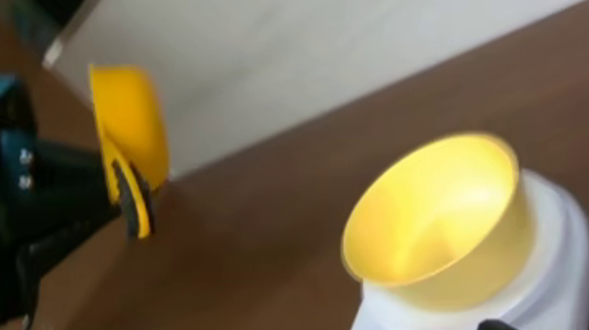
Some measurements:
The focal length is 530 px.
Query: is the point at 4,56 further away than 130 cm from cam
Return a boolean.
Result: False
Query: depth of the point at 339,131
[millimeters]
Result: ~726 mm
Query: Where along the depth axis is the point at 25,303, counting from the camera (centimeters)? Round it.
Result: ~24 cm
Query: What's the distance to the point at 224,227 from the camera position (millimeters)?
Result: ~755 mm
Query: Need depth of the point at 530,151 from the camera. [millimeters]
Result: ~447 mm
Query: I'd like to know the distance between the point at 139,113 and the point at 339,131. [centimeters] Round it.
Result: ~51 cm
